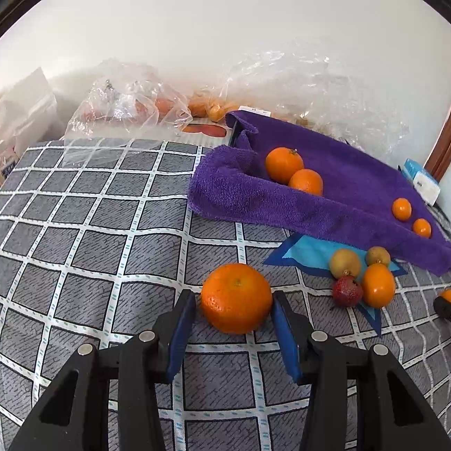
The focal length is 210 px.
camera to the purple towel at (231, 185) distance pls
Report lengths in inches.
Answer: 6.1 inches
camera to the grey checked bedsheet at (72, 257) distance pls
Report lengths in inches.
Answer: 4.7 inches
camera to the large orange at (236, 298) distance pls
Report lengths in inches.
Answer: 4.0 inches
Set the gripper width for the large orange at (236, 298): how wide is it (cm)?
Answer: 3.6 centimetres
